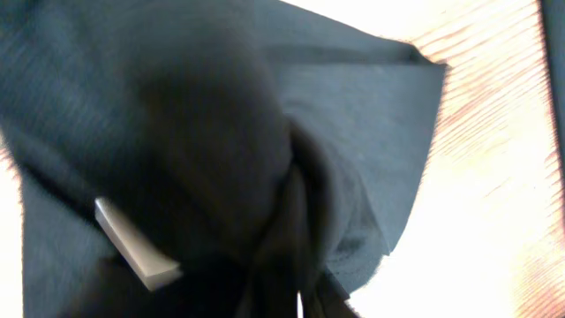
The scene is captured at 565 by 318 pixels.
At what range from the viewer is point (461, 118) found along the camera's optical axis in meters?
0.257

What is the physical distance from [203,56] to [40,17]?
0.347ft

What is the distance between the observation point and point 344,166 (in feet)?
0.782

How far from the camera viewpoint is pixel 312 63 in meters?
0.222

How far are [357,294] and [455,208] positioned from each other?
12.6cm

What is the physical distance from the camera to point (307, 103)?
0.743 feet

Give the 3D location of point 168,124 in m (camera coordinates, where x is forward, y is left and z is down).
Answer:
(0.203, 0.082, -0.025)

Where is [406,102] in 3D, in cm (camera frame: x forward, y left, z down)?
(24.2, -10.4, -4.8)

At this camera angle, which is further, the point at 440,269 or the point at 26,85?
the point at 440,269

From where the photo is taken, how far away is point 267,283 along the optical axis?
0.223 ft

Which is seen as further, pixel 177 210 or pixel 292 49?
pixel 292 49

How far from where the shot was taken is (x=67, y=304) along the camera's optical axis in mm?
212

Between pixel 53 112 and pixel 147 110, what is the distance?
0.201ft

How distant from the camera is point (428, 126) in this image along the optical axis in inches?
9.90

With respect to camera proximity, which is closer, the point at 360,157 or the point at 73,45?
the point at 73,45

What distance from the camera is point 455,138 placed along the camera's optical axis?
26.0cm

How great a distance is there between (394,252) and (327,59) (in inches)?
7.35

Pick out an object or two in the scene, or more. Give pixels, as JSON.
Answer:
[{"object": "white label", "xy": [132, 243]}]
